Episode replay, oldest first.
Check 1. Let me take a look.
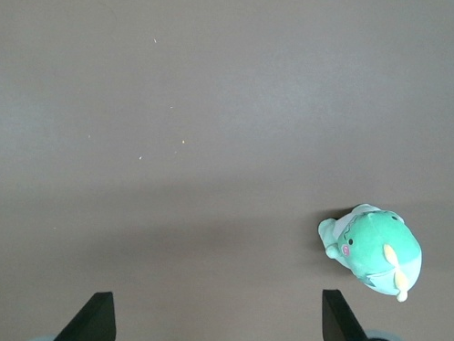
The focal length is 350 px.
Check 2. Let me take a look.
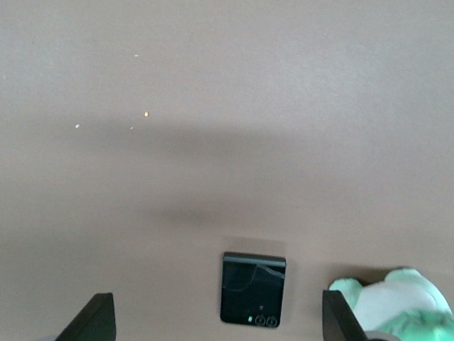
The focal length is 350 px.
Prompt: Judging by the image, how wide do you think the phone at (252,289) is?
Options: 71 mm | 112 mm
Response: 71 mm

